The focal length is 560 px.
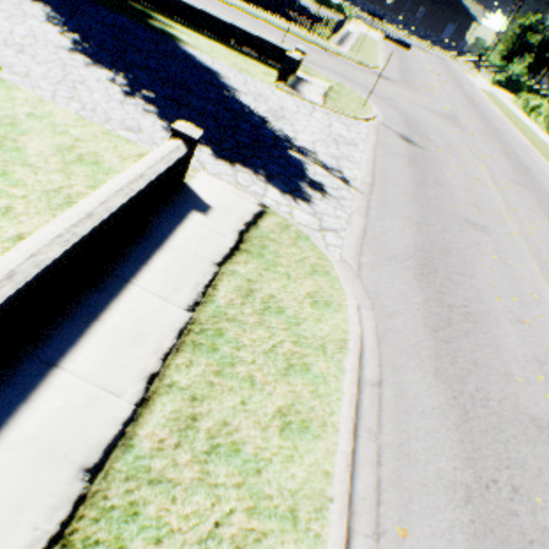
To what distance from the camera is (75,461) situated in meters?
4.19

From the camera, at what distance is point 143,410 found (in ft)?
16.2

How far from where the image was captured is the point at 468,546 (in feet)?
18.4

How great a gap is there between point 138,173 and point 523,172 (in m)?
21.9

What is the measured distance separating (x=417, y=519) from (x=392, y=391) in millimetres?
1930

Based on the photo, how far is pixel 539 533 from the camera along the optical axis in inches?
246

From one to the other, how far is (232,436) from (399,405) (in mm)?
2692

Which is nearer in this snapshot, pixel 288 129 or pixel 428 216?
pixel 428 216

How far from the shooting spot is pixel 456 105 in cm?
3608

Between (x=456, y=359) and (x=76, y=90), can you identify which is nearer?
(x=456, y=359)

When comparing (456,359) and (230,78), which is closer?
(456,359)

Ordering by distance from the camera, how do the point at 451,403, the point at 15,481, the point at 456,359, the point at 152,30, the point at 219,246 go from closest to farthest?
1. the point at 15,481
2. the point at 451,403
3. the point at 219,246
4. the point at 456,359
5. the point at 152,30

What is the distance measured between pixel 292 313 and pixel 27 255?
3.71 m

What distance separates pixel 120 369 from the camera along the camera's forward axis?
5.25 m

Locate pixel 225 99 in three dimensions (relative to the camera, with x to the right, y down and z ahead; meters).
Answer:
(-1.44, -4.69, 15.51)

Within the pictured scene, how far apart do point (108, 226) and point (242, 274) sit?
208 cm

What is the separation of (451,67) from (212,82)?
50881mm

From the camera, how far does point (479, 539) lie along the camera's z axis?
5767mm

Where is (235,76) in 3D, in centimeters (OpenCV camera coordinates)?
(-136, -624, 1834)

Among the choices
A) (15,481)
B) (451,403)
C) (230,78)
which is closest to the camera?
(15,481)

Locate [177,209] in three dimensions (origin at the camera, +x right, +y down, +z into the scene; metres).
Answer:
(-1.53, -0.99, 8.60)

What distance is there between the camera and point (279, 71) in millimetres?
19901

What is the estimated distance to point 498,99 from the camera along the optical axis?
165 ft
